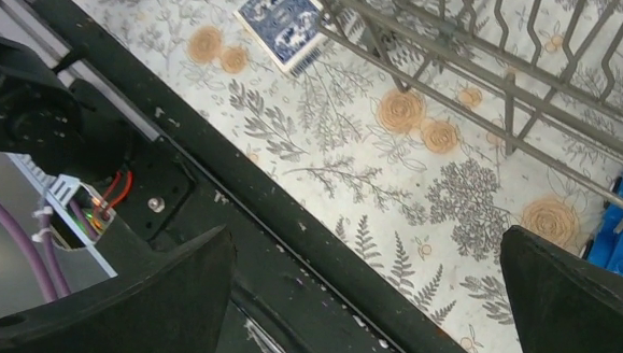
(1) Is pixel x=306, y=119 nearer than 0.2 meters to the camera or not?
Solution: No
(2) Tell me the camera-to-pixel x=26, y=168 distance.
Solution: 0.529 meters
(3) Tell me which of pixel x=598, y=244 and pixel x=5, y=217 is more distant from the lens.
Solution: Pixel x=5, y=217
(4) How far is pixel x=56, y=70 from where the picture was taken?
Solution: 0.534 meters
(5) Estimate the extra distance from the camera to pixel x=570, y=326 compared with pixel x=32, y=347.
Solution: 0.024 meters
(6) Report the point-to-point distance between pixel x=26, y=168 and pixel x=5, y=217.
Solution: 0.055 meters
